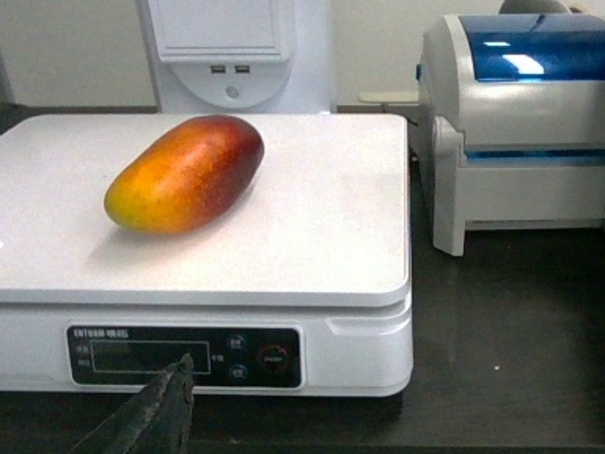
<question>Planning a pinch grasp: is the mango at pixel (187, 179) narrower than the 0.08 metres finger gap? Return a boolean.</question>
<answer>True</answer>
<question>Depth reading at the mango at pixel (187, 179) in meters?</question>
<answer>0.372 metres</answer>
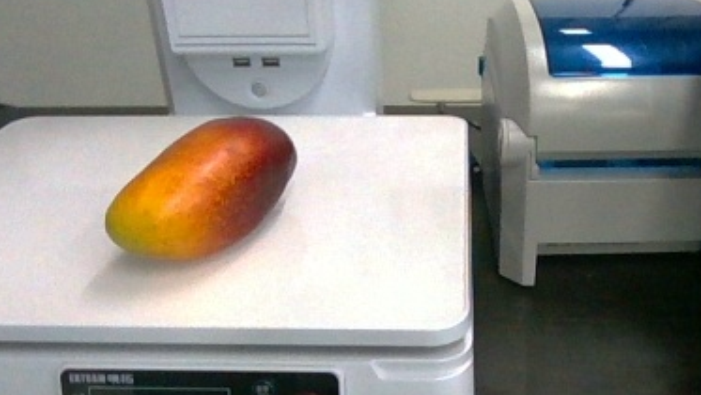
<question>Depth reading at the mango at pixel (213, 185) in meters?</question>
<answer>0.375 metres</answer>
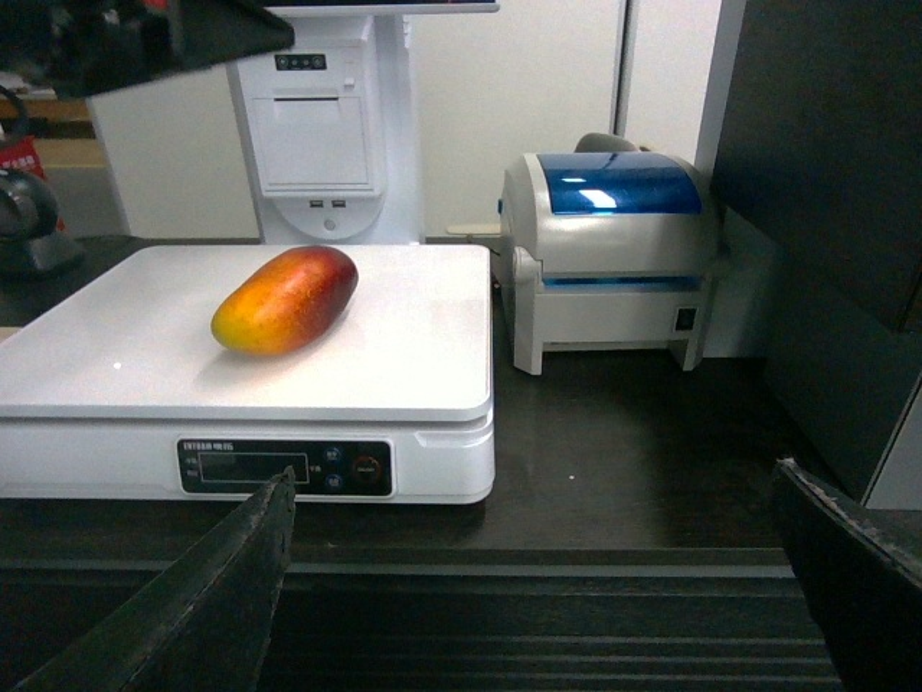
<question>Depth reading at the mango at pixel (285, 306) in meters?</question>
<answer>0.371 metres</answer>
